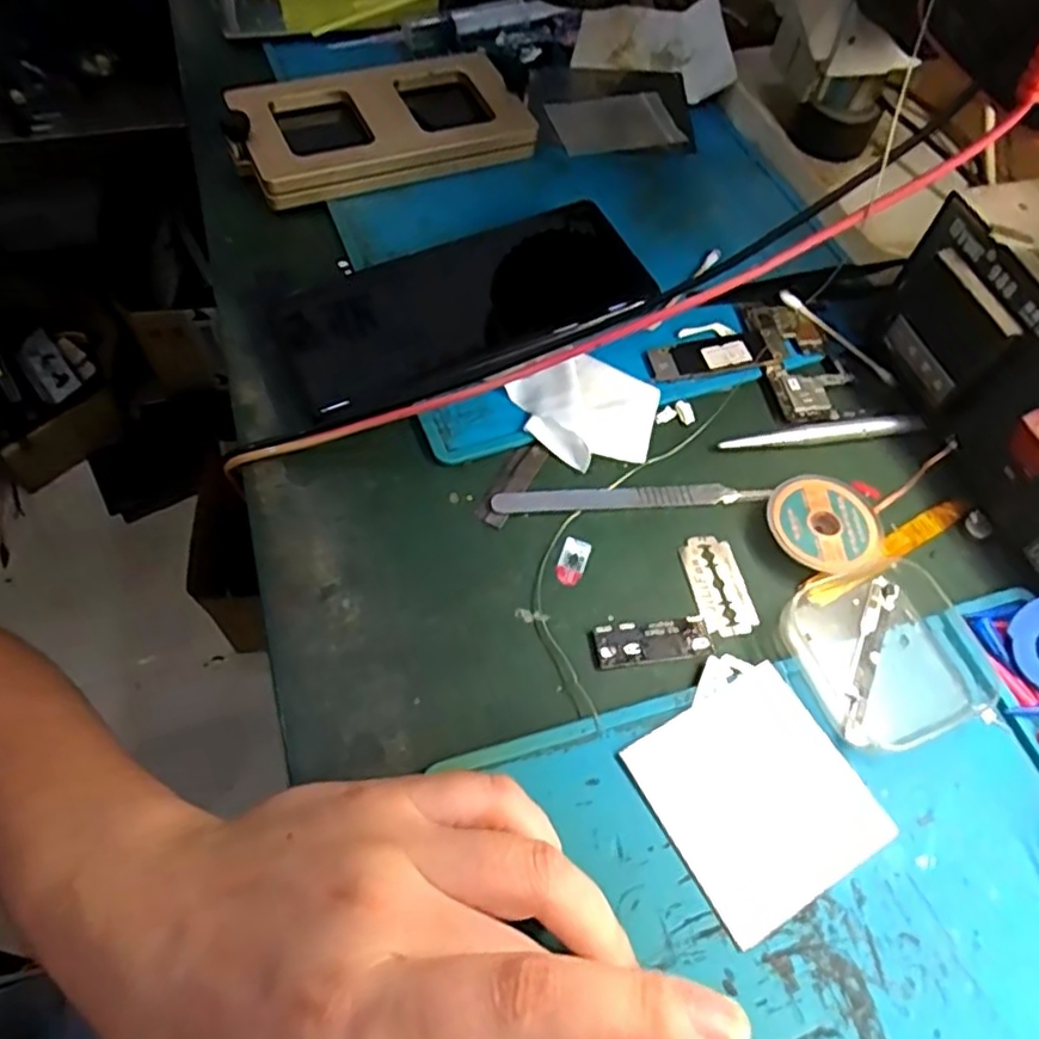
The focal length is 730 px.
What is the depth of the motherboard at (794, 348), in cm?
34.6
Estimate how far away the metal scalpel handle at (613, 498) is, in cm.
30.3
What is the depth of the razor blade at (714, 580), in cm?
28.7
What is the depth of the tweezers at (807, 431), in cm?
32.3
